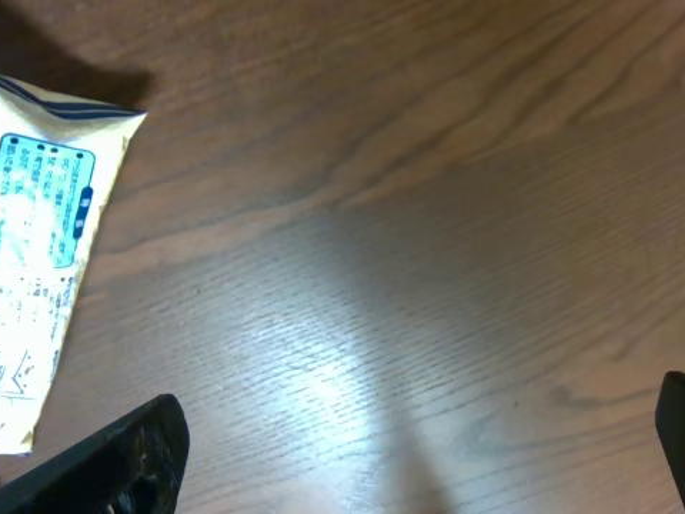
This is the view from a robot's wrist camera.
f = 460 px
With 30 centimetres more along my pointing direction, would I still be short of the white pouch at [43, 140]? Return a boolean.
false
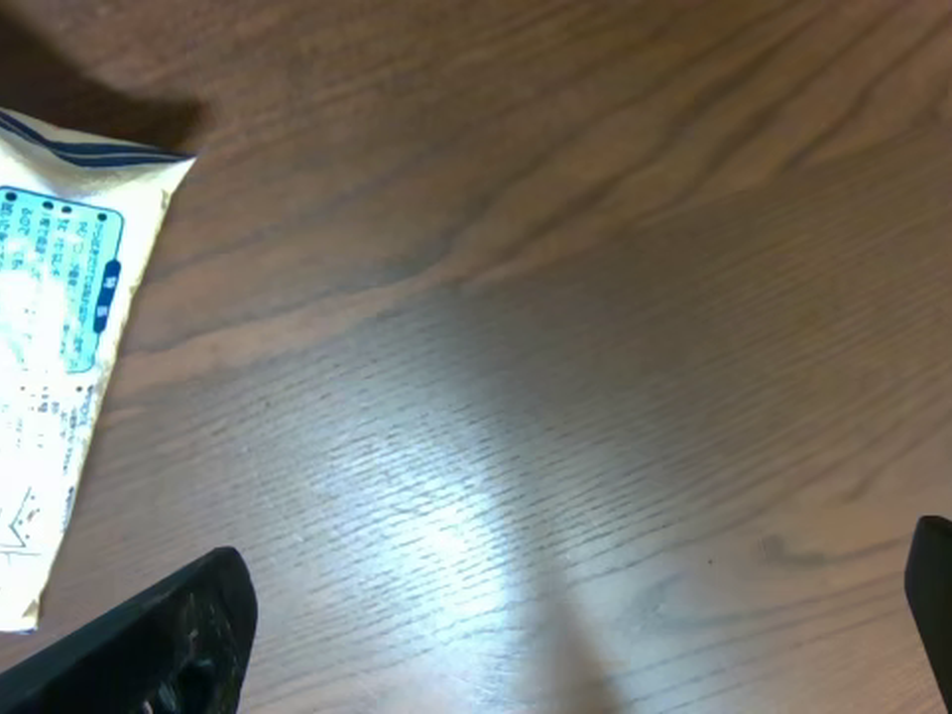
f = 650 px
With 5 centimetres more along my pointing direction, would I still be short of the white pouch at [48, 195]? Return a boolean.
true
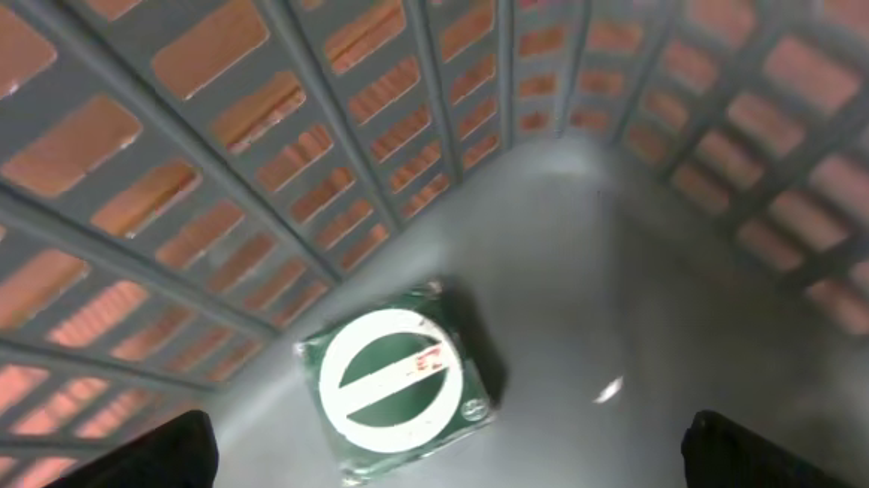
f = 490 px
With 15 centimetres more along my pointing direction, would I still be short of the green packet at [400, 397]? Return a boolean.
false
